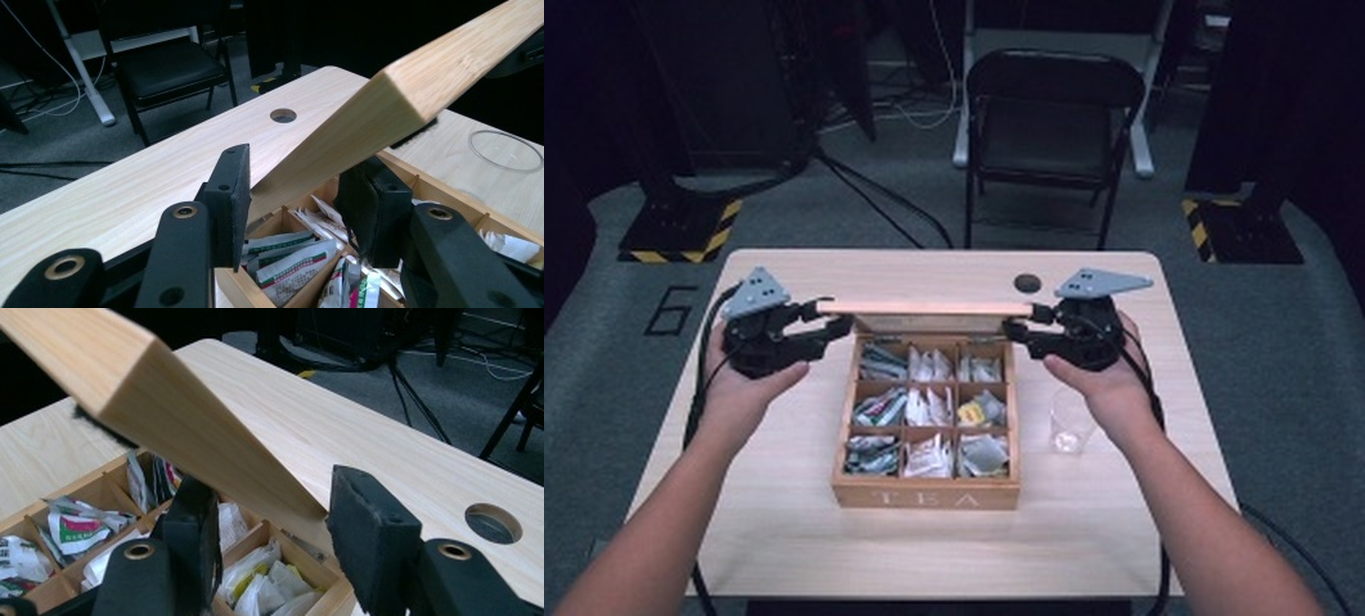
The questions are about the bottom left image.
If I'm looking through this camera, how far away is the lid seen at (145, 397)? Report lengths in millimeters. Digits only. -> 45
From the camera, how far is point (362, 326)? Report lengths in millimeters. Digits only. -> 1647
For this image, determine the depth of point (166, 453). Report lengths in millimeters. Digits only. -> 55
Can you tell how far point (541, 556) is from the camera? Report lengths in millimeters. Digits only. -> 336
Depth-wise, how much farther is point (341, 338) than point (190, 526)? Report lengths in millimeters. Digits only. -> 1660
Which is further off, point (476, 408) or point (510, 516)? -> point (476, 408)
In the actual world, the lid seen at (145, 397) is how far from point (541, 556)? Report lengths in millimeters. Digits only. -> 402
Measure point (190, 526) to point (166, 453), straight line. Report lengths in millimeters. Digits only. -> 20
